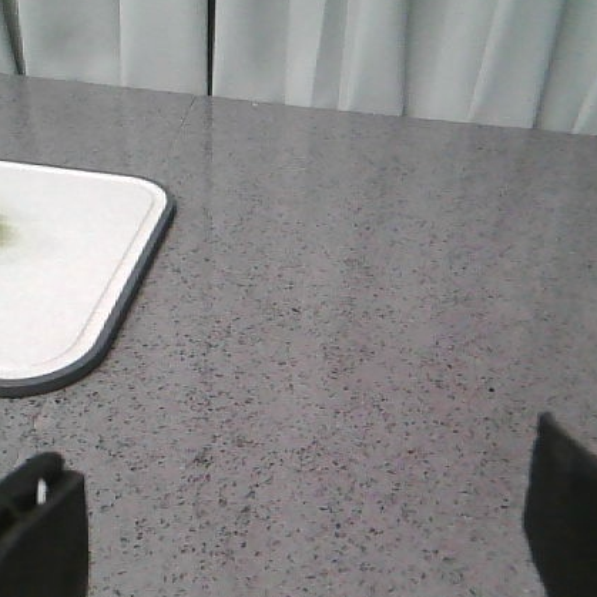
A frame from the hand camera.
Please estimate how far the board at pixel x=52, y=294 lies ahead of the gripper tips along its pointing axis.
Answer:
11.7 inches
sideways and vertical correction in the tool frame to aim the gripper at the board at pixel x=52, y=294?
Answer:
left by 5.8 inches; down by 2.8 inches
